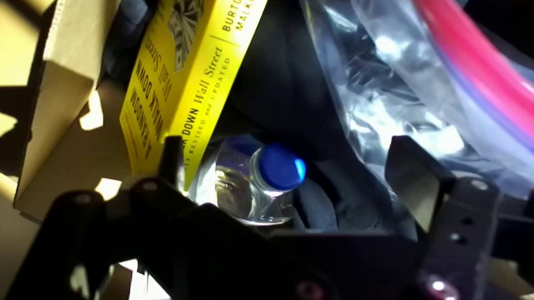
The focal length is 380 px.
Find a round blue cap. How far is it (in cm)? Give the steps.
Position in the image: (282, 167)
Edges: (259, 154), (302, 182)
Size in pixels = √((302 - 259)² + (182 - 154)²) = 51 px
Physical size ≈ 3.1 cm
Distance = focal length · physical size / size in pixels = 380 · 3.1 / 51 = 23.1 cm
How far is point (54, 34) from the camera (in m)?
0.19
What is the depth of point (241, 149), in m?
0.26
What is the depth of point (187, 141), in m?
0.26
